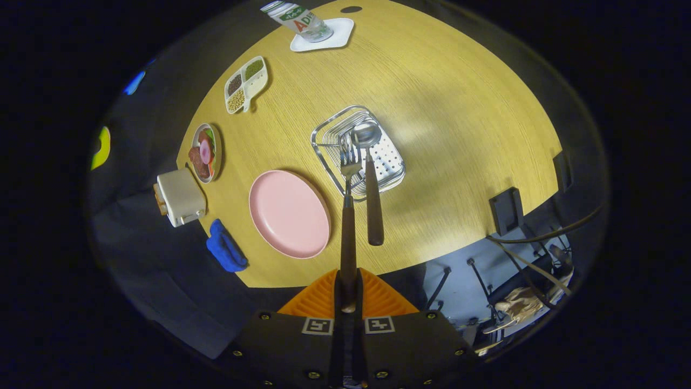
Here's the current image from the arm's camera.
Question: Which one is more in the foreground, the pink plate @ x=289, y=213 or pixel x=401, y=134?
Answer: Pixel x=401, y=134.

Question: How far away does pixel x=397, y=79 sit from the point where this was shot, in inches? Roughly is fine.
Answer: 8 inches.

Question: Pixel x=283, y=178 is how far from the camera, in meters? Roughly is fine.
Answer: 0.31 meters.

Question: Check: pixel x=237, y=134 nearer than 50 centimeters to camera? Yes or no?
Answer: Yes.

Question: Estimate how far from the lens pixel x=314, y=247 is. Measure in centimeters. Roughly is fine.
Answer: 33 centimeters.

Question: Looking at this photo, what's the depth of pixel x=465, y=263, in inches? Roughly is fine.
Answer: 36 inches.

